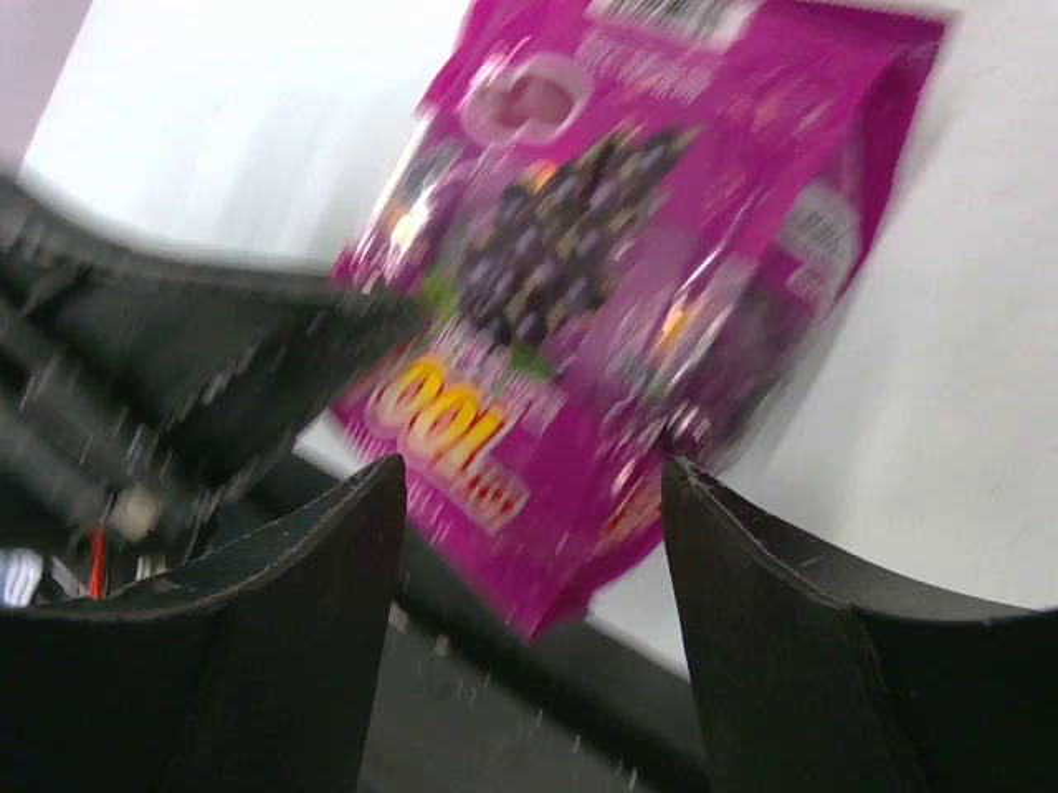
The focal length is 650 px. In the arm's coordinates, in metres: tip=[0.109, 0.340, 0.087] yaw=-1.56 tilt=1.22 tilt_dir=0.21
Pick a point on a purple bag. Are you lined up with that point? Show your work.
Purple bag: pixel (633, 202)
Going straight down, the gripper lands at: (565, 484)
Gap right in the picture: about 0.024 m
Gap up in the picture: about 0.071 m
Picture right, in the arm's axes = (cos(yaw), sin(yaw)) = (cos(-1.56), sin(-1.56)) = (0.011, -1.000)
Picture up, in the arm's axes = (-sin(yaw), cos(yaw)) = (1.000, 0.011)
Move = gap right * picture right + gap up * picture up = 0.024 * (0.011, -1.000) + 0.071 * (1.000, 0.011) = (0.071, -0.023) m
Goal = tip + move = (0.109, 0.340) + (0.071, -0.023) = (0.180, 0.317) m
Length of the move = sqrt(0.071^2 + (-0.023)^2) = 0.075 m
Lined up (within 0.02 m)? 0.075 >= 0.02, so no
